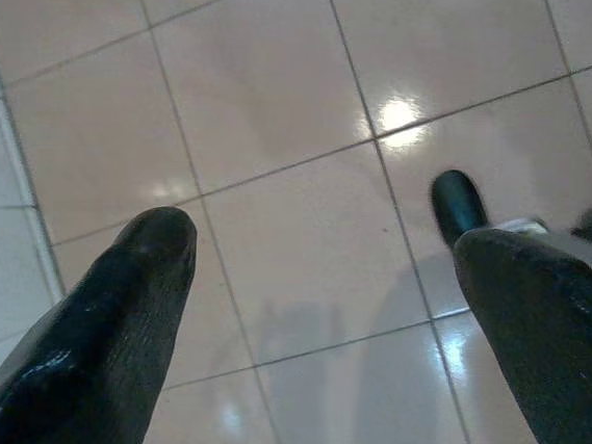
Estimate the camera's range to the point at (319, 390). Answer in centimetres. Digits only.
68.8

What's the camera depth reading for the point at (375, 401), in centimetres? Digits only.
67.0

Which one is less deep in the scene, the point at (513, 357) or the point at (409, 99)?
point at (513, 357)

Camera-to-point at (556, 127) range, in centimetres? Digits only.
58.3

